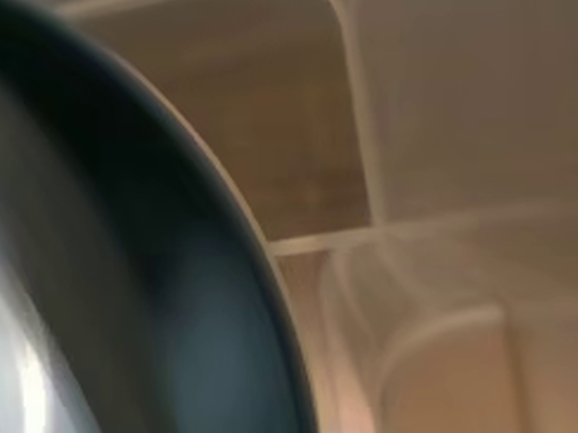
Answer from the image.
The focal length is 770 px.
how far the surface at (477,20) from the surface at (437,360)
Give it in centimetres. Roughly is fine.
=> 8 cm
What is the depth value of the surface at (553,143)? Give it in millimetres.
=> 188 mm
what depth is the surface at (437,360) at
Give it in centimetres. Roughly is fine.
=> 19 cm
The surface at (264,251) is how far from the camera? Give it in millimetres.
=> 180 mm
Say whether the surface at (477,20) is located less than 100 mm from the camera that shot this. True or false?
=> false
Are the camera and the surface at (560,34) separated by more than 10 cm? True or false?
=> true
